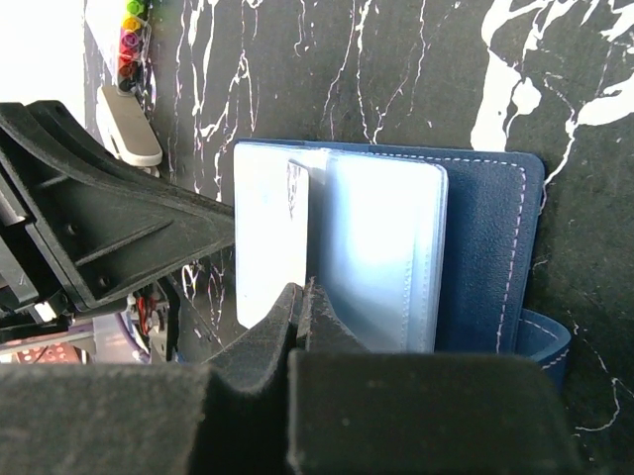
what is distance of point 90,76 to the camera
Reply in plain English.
Looking through the camera, point 90,76 is about 51.6 cm away.
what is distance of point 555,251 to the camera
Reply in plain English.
Looking through the camera, point 555,251 is about 10.7 cm away.
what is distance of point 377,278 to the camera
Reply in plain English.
Looking through the camera, point 377,278 is about 13.4 cm away.
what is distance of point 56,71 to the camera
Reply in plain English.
Looking through the camera, point 56,71 is about 57.1 cm away.
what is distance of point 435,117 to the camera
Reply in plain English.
Looking through the camera, point 435,117 is about 13.2 cm away.
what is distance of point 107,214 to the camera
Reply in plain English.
Looking through the camera, point 107,214 is about 20.9 cm away.
